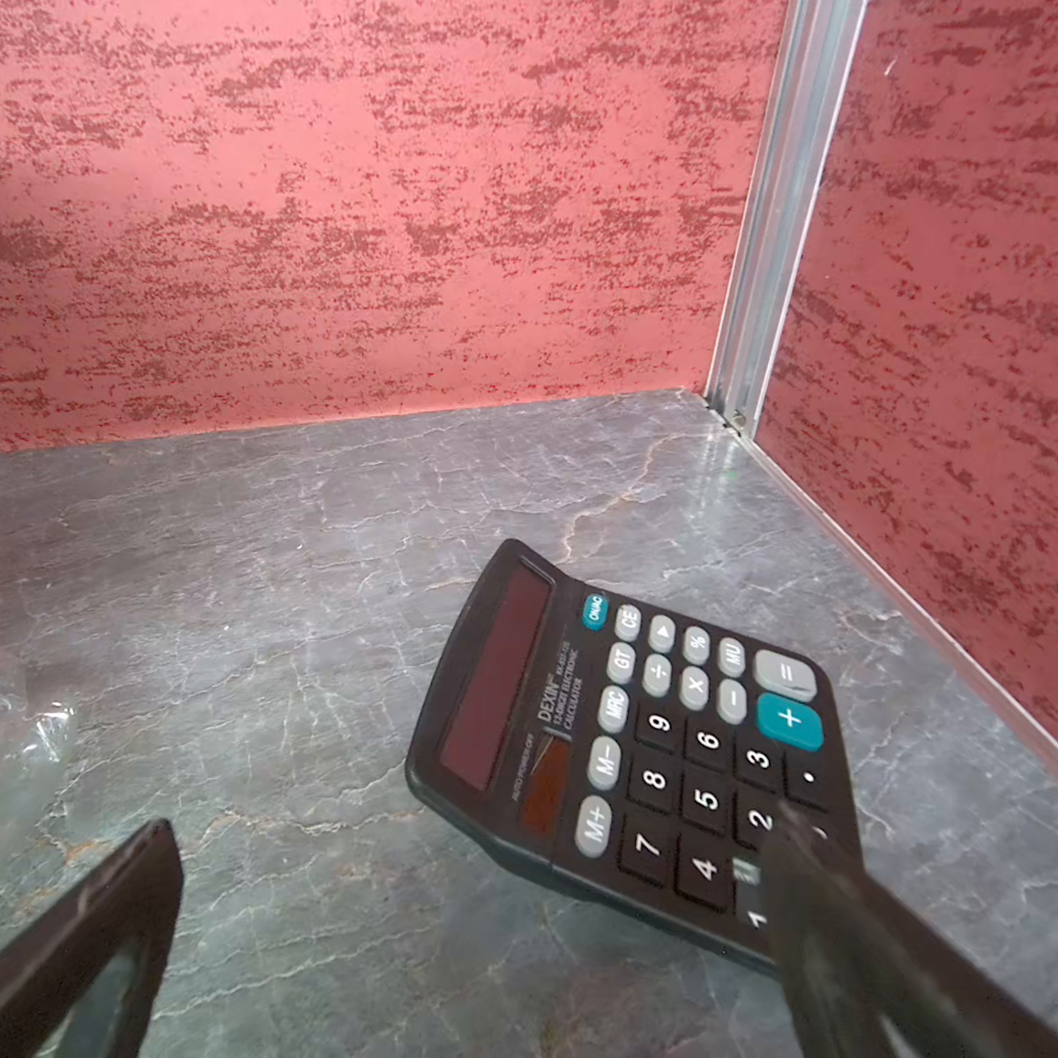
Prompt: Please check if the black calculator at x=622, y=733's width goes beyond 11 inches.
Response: Nope

